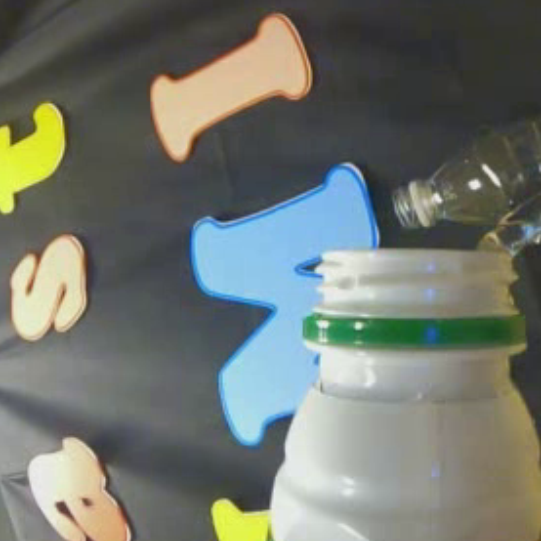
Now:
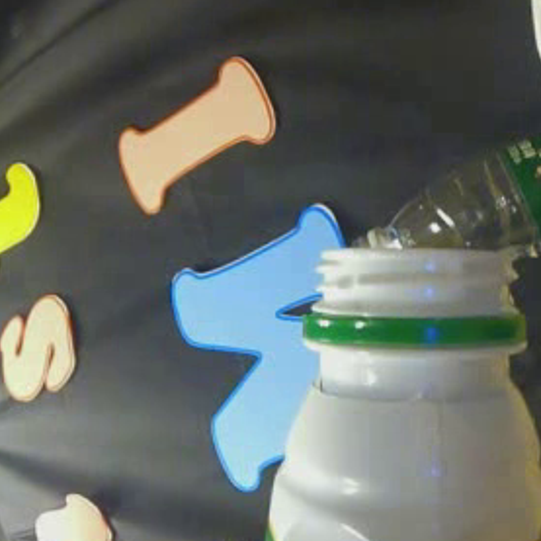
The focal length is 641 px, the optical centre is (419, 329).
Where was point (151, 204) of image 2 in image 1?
[178, 151]
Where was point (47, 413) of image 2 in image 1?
[52, 353]
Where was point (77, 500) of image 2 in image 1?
[74, 445]
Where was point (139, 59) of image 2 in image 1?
[179, 9]
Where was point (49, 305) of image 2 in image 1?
[65, 245]
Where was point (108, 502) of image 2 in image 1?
[106, 449]
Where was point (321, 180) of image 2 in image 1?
[353, 139]
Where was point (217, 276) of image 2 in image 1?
[238, 226]
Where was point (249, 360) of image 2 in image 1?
[263, 313]
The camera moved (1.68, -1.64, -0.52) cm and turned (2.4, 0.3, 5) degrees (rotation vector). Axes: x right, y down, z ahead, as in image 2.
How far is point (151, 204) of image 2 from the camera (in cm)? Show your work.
In image 1: (178, 151)
Lens distortion: too large to triangulate
Depth ≈ 87.3 cm
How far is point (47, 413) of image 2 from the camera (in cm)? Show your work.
In image 1: (52, 353)
Lens distortion: too large to triangulate
Depth ≈ 97.0 cm
